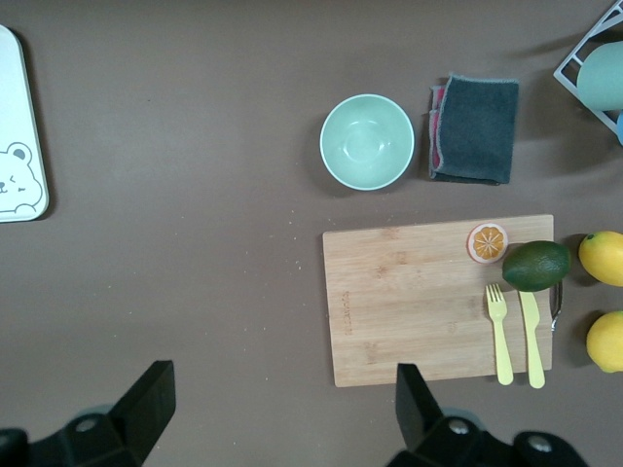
- Nearer to camera: point 41,414, or point 401,53?
- Point 401,53.
- Depth to point 11,175, please. Use cm. A rough figure will do.
- 53 cm.
- How far away from the viewer does point 562,361 sit? Use cm. A rough figure will do.
- 57 cm.
- How far away does point 47,59 sit from the point where this was shot? Use cm. A rough figure will do.
- 51 cm.
- What distance is point 169,85 from the camera at? Use cm. A rough figure will do.
- 52 cm.
- What is the direct line distance between point 11,175 and point 169,85? Use cm. A rough figure will do.
- 26 cm.
- distance from camera to point 572,156? Use cm. A rough figure will do.
- 52 cm.
- How far does point 562,361 sit from point 41,414? Use cm. A rough figure will do.
- 82 cm.
